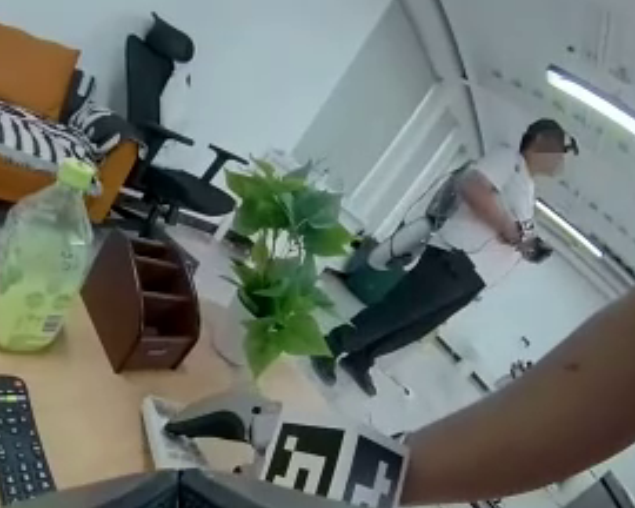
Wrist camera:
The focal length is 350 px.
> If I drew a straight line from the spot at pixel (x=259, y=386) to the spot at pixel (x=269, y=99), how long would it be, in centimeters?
225 cm
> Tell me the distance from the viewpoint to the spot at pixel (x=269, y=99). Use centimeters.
240 cm
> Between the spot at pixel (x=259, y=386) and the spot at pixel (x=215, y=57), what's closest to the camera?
the spot at pixel (x=259, y=386)
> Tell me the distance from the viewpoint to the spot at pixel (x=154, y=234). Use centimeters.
165 cm
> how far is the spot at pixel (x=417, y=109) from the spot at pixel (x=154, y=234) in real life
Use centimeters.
339 cm
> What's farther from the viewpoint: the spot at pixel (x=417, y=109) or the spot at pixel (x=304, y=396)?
the spot at pixel (x=417, y=109)
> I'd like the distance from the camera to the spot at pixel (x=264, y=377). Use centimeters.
59 cm
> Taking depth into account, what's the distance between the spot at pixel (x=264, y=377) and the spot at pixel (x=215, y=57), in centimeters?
195 cm
